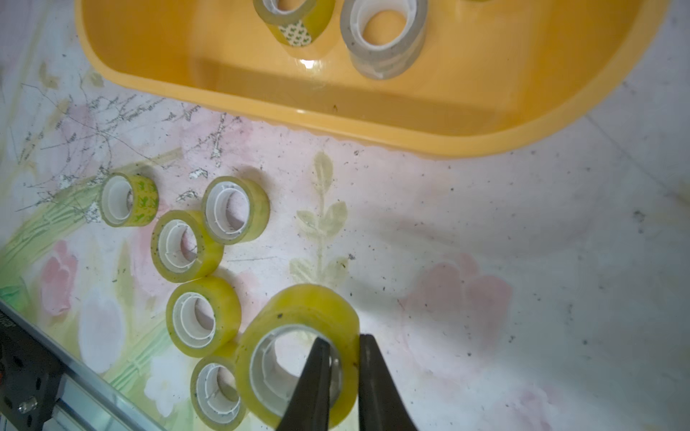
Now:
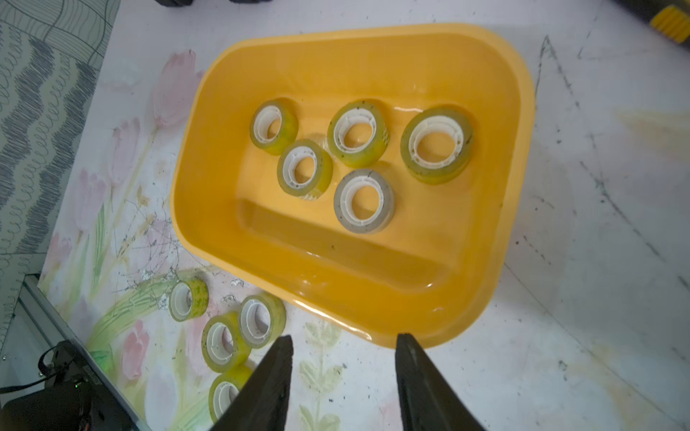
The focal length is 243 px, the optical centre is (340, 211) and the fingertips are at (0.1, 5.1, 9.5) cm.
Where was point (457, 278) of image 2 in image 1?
[516, 117]
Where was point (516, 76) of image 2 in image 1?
out of view
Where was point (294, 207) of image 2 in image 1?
[277, 63]
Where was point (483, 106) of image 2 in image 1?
out of view
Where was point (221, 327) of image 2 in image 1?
[179, 227]
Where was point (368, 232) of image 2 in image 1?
[393, 60]
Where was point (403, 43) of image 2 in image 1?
out of view
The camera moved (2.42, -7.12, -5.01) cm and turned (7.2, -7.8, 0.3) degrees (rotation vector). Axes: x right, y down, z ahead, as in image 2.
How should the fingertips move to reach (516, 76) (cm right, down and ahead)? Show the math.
Same point in image 1: out of view, so can't triangulate
Depth by eye: about 11.4 cm
Right of the camera: about 8.3 cm
Down from the camera: about -6.0 cm
From the fingertips = (right, down, depth) - fingertips = (8.3, -6.0, 11.4) - (0.1, 5.1, 9.5) = (8.2, -11.1, 1.9) cm
Would the fingertips close on that exact spot? no
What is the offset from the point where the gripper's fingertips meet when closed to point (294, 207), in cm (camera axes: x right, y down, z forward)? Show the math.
Same point in image 1: (277, 63)
Lens distortion: small
Corrected for the turn = (277, 63) rotated by (-7.2, 7.8, -0.3) degrees = (314, 105)
Shift in y = 105 - 207 = -102 px
Pixels from centre = 105 - 211 = -106 px
Depth = (focal length * move down - pixels from centre * move ahead) / shift = (243 * (-7.12) - (-106) * (-5.01)) / (-102) = (-1730.16 - 531.06) / (-102) = -2261.22 / (-102) = 22.2 cm
Right of the camera = (x - centre x) * depth / focal length = (294 - 340) * 22.2 / 243 = -4.2 cm
Down from the camera = (y - centre y) * depth / focal length = (207 - 211) * 22.2 / 243 = -0.4 cm
From the fingertips = (right, down, depth) - fingertips = (-4.2, -0.4, 22.2) - (0.1, 5.1, 9.5) = (-4.3, -5.5, 12.7) cm
Would the fingertips close on that exact spot? no
